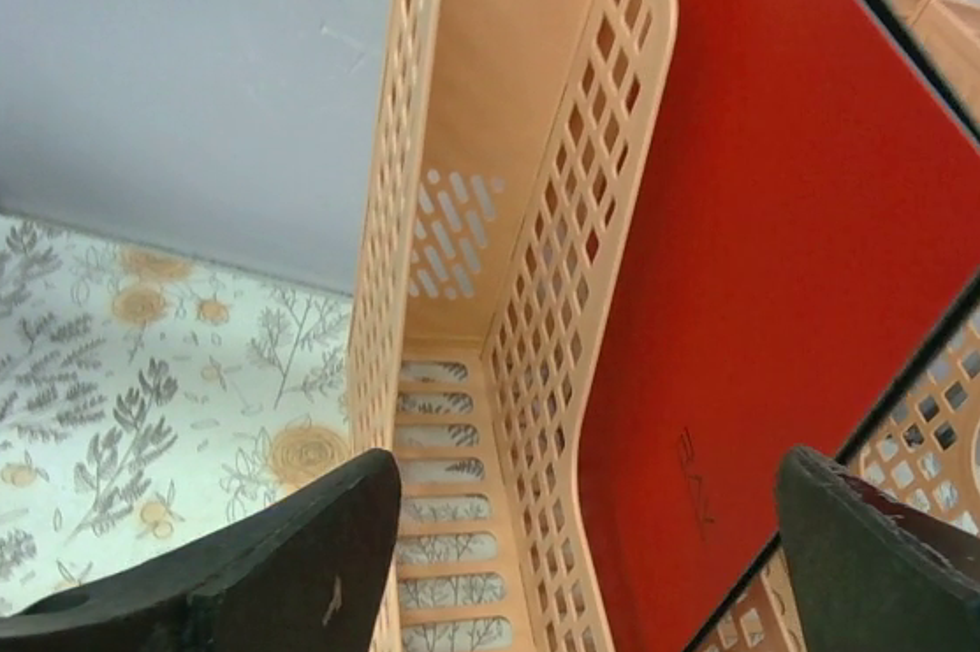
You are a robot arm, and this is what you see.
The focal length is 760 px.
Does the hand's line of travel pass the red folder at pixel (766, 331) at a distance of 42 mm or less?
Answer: No.
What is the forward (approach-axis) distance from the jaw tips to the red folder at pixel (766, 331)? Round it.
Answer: About 8 cm.
